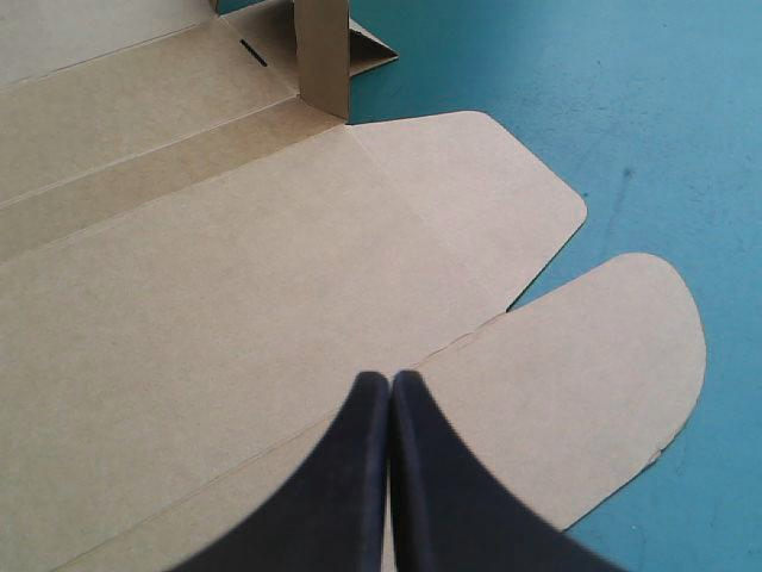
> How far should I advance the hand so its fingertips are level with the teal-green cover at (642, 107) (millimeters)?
359 millimeters
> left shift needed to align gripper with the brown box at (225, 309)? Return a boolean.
true
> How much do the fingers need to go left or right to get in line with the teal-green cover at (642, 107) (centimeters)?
right by 19.6 centimeters
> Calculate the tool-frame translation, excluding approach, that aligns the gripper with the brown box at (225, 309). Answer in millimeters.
left by 91 millimeters and down by 74 millimeters
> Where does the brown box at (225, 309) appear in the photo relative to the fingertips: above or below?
above
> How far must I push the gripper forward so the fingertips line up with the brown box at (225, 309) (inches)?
8.0 inches
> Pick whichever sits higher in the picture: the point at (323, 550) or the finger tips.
the finger tips
